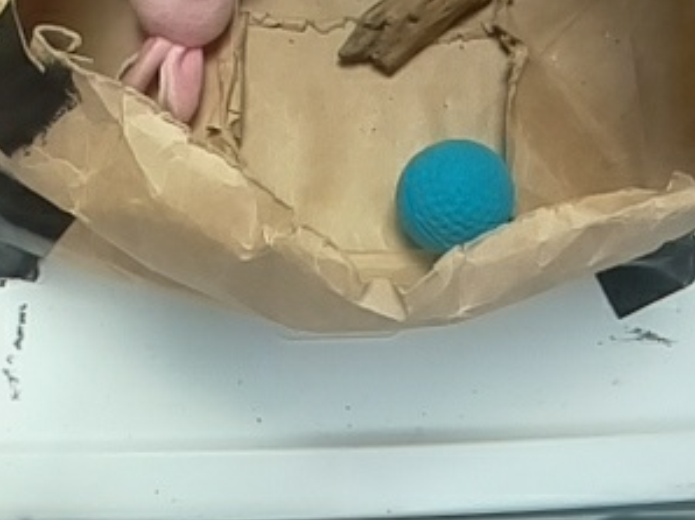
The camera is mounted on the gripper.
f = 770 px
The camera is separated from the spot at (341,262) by 160 mm.
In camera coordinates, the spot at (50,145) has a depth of 179 mm.
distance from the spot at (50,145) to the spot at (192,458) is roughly 140 mm
